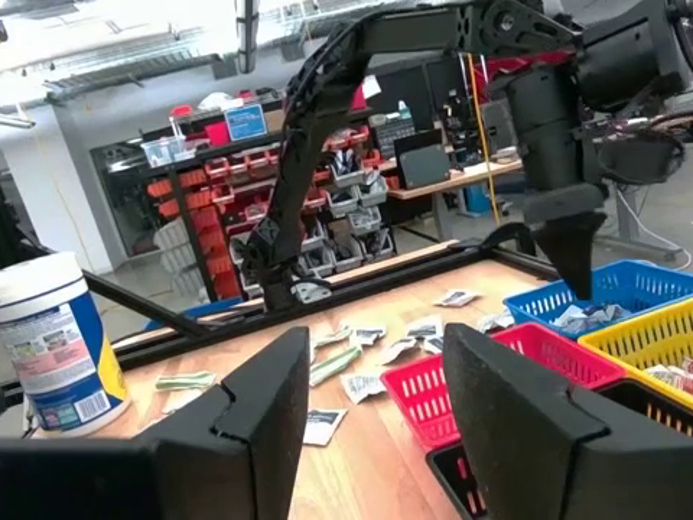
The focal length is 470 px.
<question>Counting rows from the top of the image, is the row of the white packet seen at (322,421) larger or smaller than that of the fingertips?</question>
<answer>Larger.</answer>
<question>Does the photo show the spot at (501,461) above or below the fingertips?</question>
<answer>Below.</answer>
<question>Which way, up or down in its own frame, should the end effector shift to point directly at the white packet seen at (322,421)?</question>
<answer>Down.</answer>
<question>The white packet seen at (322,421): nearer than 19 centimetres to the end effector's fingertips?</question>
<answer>No.</answer>
